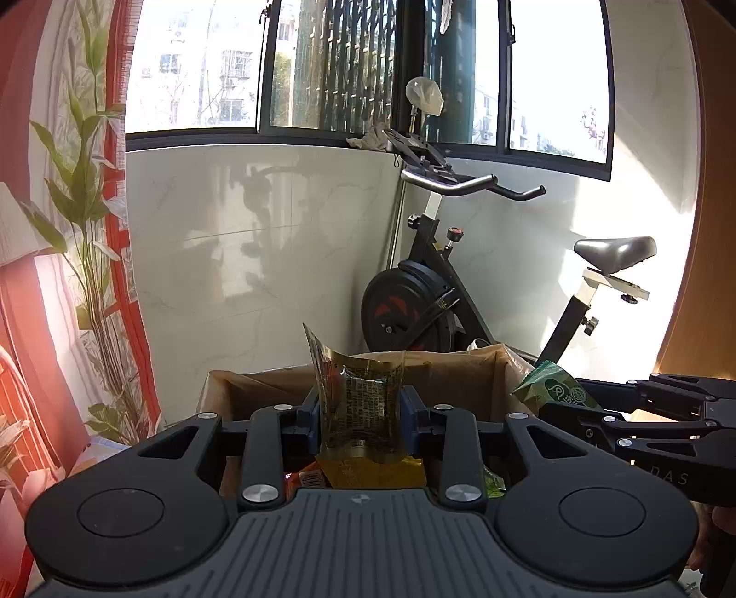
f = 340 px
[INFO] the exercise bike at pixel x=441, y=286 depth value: 45.5 inches.
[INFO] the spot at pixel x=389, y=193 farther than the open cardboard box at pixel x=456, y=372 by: 45.9 inches.
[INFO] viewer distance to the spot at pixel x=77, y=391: 19.1 inches.
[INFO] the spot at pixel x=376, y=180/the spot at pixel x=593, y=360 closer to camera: The spot at pixel x=593, y=360.
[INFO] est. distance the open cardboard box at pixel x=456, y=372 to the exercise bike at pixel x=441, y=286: 33.1 inches.
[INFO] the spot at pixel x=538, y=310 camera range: 45.7 inches.
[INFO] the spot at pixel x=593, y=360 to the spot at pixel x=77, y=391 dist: 52.8 inches.
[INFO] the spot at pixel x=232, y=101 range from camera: 41.2 inches.
